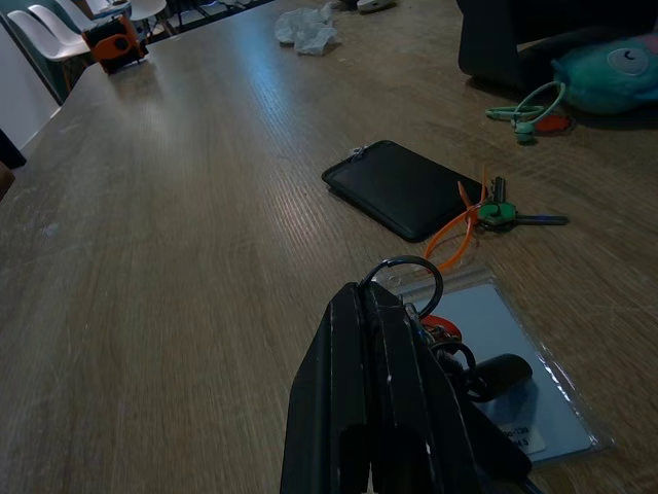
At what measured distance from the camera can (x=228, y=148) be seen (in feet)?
1.29

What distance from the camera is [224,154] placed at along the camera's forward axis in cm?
38.5

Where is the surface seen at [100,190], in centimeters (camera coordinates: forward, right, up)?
(39.7, -22.2, 5.7)

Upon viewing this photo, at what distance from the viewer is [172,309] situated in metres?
0.24

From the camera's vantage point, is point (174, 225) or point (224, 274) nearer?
point (224, 274)

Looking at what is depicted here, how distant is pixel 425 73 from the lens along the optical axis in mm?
415

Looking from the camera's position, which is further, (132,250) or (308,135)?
(308,135)

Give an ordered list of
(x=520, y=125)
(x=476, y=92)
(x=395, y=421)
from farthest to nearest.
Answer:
1. (x=476, y=92)
2. (x=520, y=125)
3. (x=395, y=421)

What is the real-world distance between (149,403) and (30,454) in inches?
2.29

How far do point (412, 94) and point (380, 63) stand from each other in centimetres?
10.6

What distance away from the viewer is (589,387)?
0.513 feet

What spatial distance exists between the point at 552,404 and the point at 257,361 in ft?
0.42

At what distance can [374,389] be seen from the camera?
0.239ft

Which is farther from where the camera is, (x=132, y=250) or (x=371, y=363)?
(x=132, y=250)

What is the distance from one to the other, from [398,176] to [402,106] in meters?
0.12

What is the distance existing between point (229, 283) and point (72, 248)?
6.59 inches

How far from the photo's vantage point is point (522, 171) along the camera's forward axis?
0.26m

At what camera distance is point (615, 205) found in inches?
8.72

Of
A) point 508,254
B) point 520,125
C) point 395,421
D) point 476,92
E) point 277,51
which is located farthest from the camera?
point 277,51

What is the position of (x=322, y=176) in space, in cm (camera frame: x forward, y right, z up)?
(30.4, -0.6, 5.3)

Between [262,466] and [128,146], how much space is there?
41.9 cm

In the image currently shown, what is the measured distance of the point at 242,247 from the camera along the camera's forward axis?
27.1 centimetres

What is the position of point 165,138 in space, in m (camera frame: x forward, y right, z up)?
(0.456, -0.183, 0.123)
